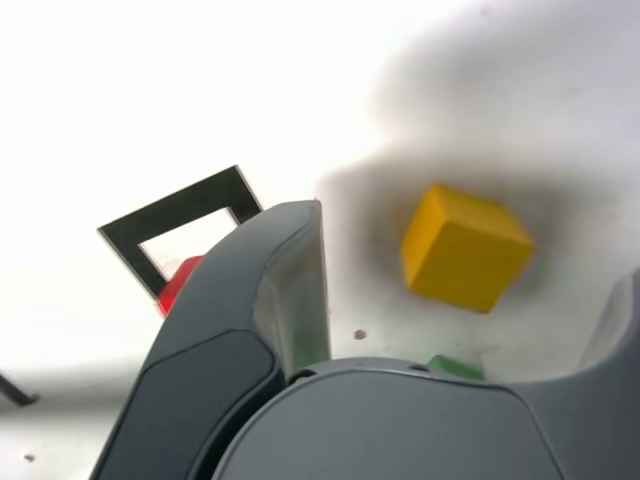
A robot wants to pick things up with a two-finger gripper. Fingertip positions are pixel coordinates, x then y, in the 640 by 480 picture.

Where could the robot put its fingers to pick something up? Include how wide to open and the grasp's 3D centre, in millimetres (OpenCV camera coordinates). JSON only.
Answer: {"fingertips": [[377, 197], [527, 265]], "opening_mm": 86, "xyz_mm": [68, -4, 192]}

